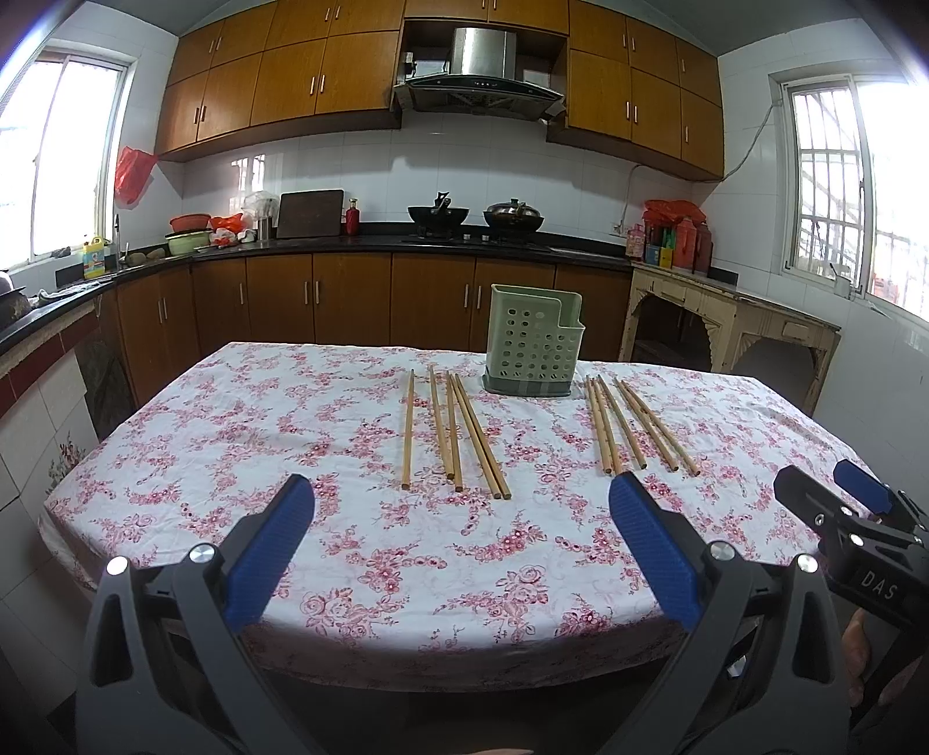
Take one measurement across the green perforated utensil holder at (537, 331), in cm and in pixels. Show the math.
Actual size ≈ 13.1 cm
Edges: (488, 338), (579, 346)
Size in pixels = √((579 - 488)² + (346 - 338)²) = 91 px
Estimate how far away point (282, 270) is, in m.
1.511
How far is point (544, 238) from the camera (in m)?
2.069
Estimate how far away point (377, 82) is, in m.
1.322
